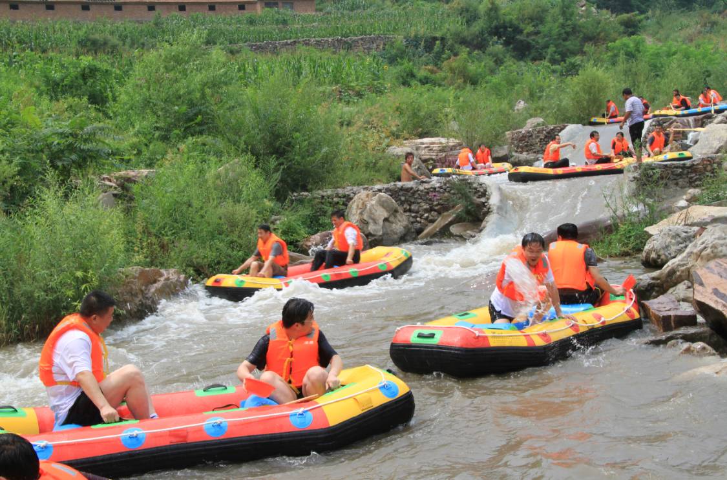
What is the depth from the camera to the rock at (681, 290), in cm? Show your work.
Edge pixels: (667, 292), (693, 292)
Physical size parallel to the image plane ~ 29.2 cm
Apparent size = 693 - 667 = 26 px
Focal length ~ 740 px
Distance from the camera = focal length * physical size / apparent size = 740 * 29.2 / 26 = 831.1 cm
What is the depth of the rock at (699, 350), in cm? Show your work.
Edge pixels: (680, 349), (718, 353)
Physical size parallel to the image plane ~ 35.2 cm
Apparent size = sqrt((718 - 680)**2 + (353 - 349)**2) = 38 px
Distance from the camera = focal length * physical size / apparent size = 740 * 35.2 / 38 = 685.5 cm
